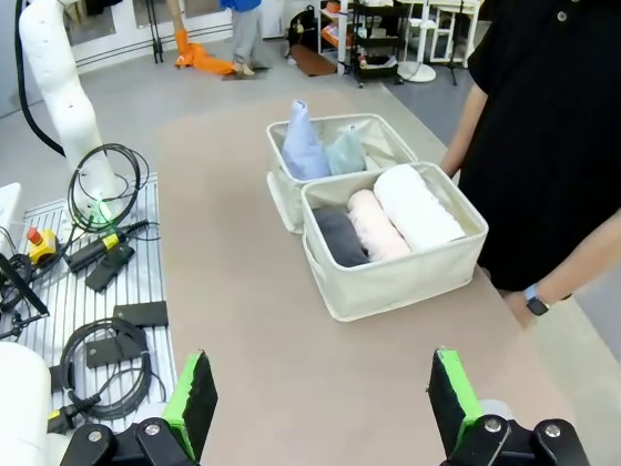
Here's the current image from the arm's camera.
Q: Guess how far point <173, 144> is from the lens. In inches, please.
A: 42.2 inches
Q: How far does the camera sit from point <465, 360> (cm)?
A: 61.5 centimeters
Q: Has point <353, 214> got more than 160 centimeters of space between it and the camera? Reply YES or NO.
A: NO
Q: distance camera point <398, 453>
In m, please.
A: 0.517 meters
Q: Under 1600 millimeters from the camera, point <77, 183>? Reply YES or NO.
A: YES
